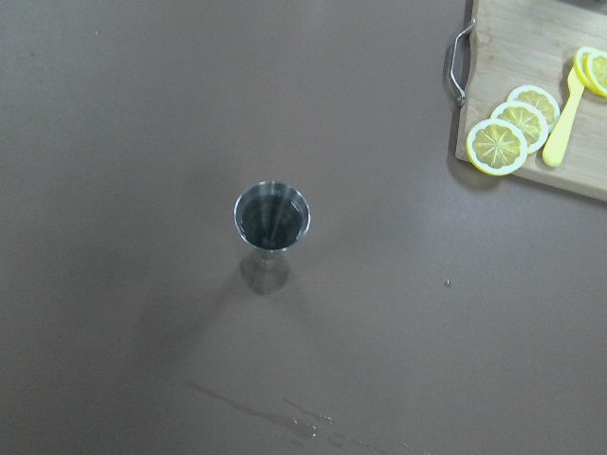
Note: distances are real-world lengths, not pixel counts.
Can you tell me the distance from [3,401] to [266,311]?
20.4 cm

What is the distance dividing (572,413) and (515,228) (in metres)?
0.166

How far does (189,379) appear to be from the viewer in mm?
342

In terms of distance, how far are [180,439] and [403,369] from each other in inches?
7.18

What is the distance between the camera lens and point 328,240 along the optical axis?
39.6cm

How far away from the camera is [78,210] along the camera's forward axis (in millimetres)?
379

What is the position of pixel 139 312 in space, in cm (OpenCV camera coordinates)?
(-13.2, 6.6, 35.6)

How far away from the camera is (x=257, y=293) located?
1.221ft

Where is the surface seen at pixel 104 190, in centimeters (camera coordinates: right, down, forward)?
(-17.5, -3.5, 38.8)

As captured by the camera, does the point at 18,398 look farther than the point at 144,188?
No

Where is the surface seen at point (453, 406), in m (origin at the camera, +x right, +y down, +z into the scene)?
(0.122, 0.144, 0.359)

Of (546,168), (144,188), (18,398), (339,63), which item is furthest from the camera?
(339,63)

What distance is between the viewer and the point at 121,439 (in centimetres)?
32.3

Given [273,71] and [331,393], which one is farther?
[273,71]

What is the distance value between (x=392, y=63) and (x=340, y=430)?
36.4 cm

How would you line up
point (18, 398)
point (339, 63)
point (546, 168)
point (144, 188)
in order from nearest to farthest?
1. point (18, 398)
2. point (144, 188)
3. point (546, 168)
4. point (339, 63)

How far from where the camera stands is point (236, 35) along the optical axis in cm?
46.2

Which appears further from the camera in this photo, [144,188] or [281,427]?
[144,188]

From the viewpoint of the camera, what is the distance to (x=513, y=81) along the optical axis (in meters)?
0.460

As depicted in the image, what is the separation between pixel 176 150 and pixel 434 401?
31.4 cm

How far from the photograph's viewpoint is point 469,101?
17.50 inches

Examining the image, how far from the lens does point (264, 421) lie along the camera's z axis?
0.338 meters

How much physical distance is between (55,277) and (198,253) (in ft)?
0.376
